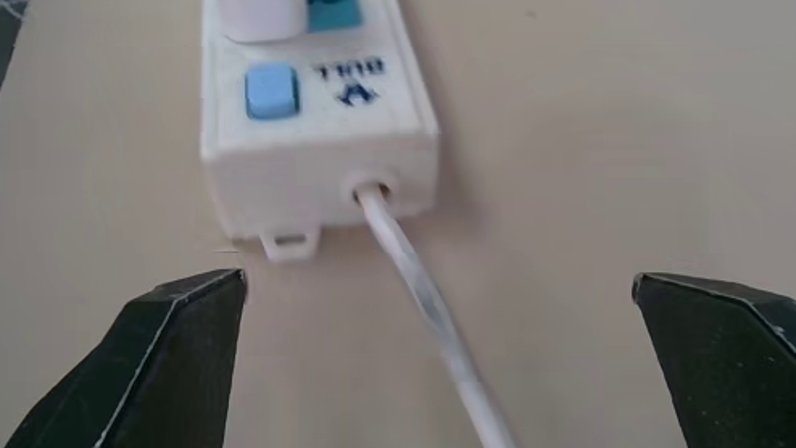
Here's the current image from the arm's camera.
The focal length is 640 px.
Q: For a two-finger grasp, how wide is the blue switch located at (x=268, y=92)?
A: 1.4 cm
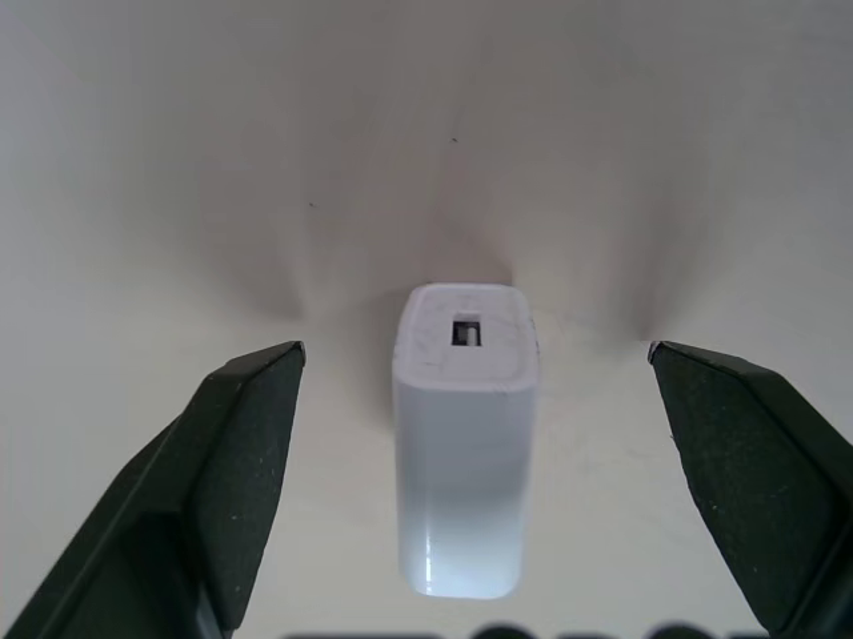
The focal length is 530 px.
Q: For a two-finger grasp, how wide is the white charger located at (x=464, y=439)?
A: 2.2 cm
